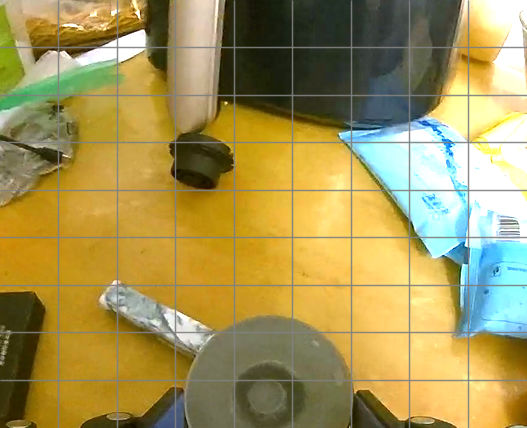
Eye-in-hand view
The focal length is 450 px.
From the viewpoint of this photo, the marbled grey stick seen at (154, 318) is 20 centimeters away.
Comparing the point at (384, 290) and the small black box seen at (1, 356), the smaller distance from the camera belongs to the small black box seen at (1, 356).
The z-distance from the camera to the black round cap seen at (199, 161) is 26 centimeters.
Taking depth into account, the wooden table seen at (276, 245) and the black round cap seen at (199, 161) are 7 centimeters apart.
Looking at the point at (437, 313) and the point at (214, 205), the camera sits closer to the point at (437, 313).
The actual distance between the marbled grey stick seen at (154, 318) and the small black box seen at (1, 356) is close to 8 centimeters.
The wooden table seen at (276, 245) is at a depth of 25 centimeters.
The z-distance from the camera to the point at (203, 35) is 24 centimeters.
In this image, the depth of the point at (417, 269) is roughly 24 centimeters.
